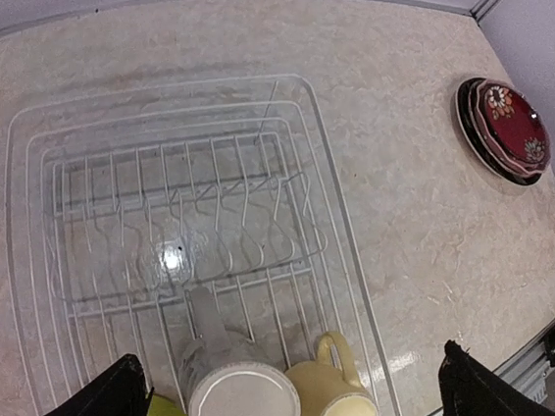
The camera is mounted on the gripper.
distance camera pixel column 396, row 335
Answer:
Approximately 405 mm
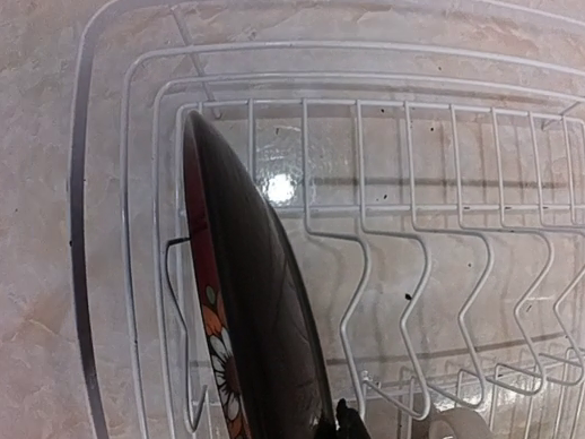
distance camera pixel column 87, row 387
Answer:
Approximately 236 mm
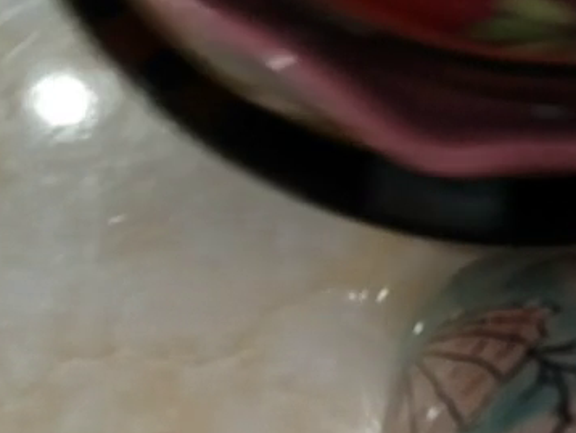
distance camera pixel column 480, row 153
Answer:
Approximately 136 mm
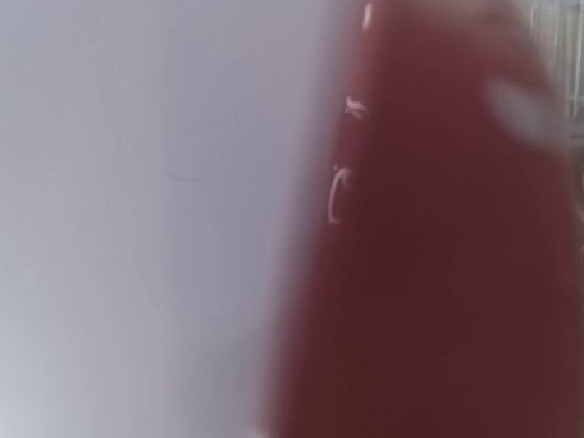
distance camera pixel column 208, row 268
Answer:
Approximately 682 mm
